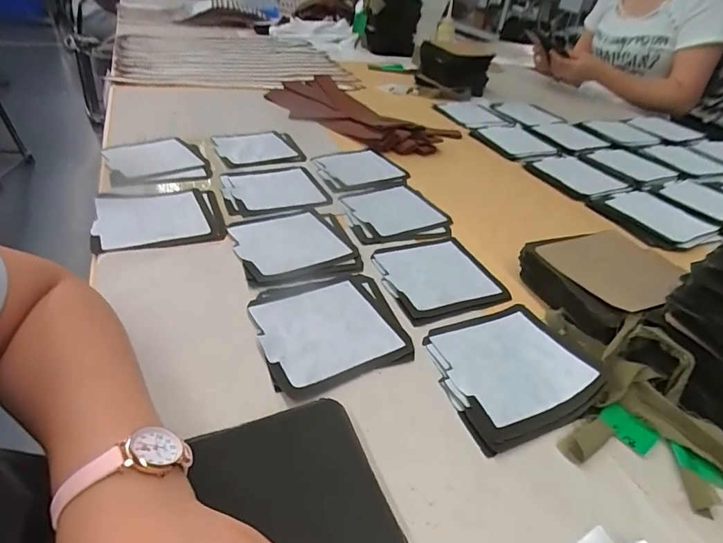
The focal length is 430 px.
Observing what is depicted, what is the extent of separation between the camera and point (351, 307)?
1.467 feet

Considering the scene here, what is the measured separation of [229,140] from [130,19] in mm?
1342

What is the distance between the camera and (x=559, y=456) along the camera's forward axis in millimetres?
341

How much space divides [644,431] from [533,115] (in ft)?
2.662

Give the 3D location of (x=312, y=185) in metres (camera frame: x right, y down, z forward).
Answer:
(-0.075, -0.132, 0.667)

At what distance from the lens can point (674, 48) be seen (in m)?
1.109

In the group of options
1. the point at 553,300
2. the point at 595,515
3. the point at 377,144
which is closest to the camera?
the point at 595,515

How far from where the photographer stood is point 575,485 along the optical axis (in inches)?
12.77

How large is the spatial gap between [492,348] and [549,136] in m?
0.709

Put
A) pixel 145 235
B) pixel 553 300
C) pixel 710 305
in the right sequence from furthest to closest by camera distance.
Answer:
pixel 145 235
pixel 553 300
pixel 710 305

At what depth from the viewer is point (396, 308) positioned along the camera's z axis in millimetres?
453

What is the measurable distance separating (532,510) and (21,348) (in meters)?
0.354

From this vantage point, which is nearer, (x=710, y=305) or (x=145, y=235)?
(x=710, y=305)

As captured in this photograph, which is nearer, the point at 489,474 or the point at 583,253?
the point at 489,474

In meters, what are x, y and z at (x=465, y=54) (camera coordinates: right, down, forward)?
(0.277, -0.578, 1.155)

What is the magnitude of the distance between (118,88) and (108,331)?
33.25 inches

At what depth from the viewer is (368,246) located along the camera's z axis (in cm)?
53.8

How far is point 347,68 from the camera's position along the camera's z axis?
1.256m

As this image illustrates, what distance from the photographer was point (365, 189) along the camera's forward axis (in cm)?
67.7

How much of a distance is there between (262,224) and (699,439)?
0.490 meters

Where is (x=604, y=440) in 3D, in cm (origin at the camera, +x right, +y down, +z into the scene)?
(19.9, 13.8, 35.6)

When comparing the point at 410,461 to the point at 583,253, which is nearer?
the point at 410,461

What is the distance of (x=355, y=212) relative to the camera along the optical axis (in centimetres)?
59.9
